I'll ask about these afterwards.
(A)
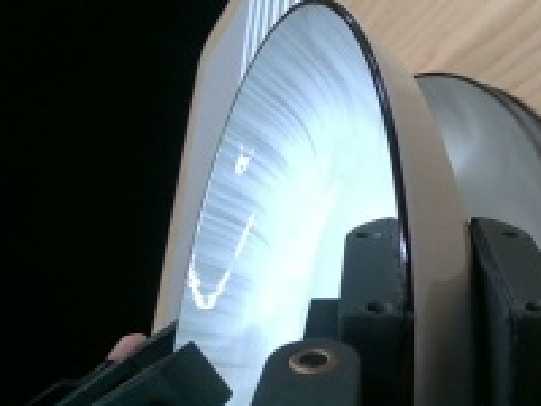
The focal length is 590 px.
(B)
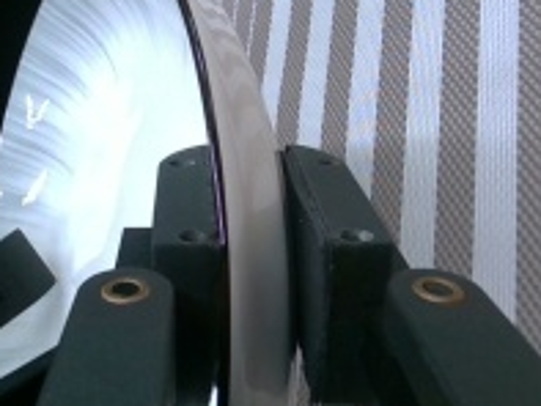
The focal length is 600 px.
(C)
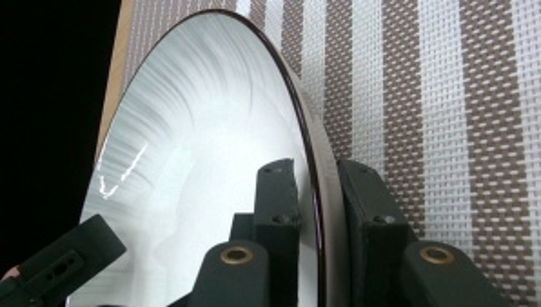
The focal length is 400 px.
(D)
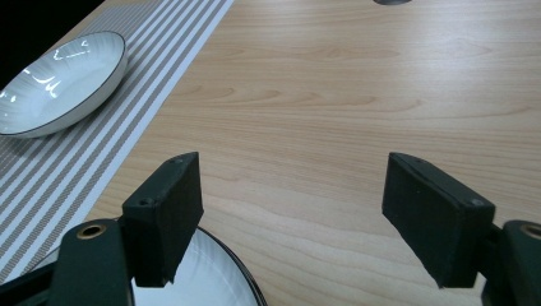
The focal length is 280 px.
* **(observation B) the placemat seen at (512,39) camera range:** 17.1 centimetres
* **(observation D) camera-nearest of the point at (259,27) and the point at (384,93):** The point at (384,93)
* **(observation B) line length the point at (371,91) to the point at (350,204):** 12.5 centimetres
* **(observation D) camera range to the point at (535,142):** 17.2 centimetres
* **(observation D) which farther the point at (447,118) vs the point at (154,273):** The point at (447,118)
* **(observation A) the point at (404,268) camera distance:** 7.9 centimetres
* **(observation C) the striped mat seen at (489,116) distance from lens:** 8.7 centimetres
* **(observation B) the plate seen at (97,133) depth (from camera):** 21.2 centimetres
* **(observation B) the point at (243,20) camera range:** 26.2 centimetres
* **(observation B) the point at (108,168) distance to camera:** 21.4 centimetres
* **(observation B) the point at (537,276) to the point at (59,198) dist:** 16.0 centimetres
